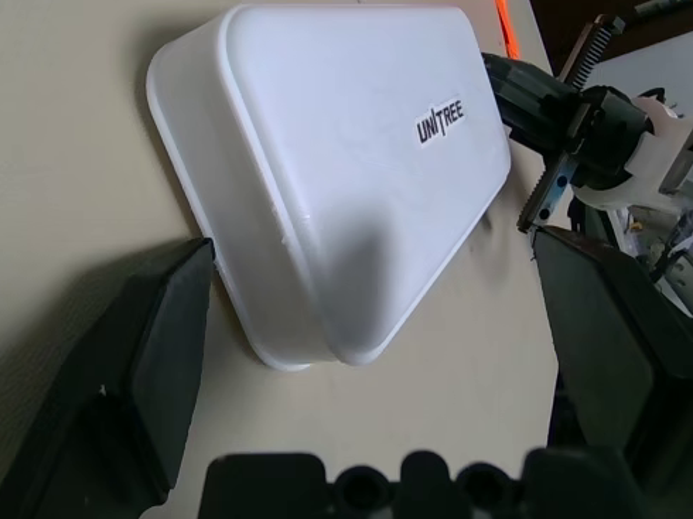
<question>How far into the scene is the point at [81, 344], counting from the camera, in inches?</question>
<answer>Its depth is about 3.3 inches.</answer>
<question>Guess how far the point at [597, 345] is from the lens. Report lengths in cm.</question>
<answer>Close to 9.6 centimeters.</answer>
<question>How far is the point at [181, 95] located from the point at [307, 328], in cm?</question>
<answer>The distance is about 5.9 centimeters.</answer>
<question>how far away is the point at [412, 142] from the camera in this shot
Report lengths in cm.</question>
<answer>Estimated at 17.4 centimeters.</answer>
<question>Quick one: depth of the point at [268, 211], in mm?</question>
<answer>121 millimeters.</answer>
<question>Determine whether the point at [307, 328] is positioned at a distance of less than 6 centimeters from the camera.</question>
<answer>No.</answer>
